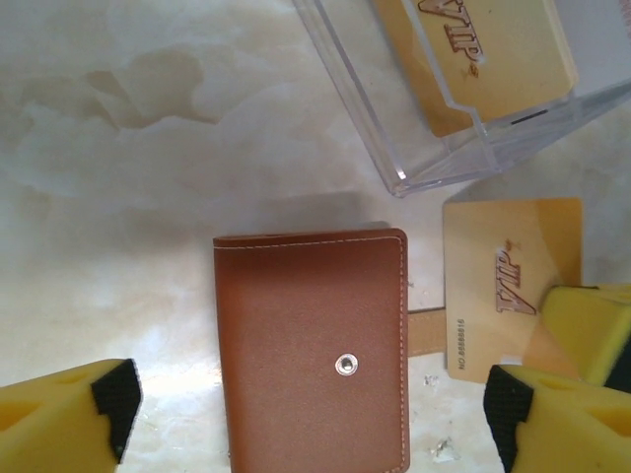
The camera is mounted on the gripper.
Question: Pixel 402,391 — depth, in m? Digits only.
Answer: 0.16

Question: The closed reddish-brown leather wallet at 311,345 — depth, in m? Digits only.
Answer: 0.15

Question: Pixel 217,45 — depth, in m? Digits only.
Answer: 0.14

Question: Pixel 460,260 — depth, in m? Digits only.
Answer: 0.18

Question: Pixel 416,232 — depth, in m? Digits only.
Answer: 0.18

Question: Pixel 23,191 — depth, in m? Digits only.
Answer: 0.13

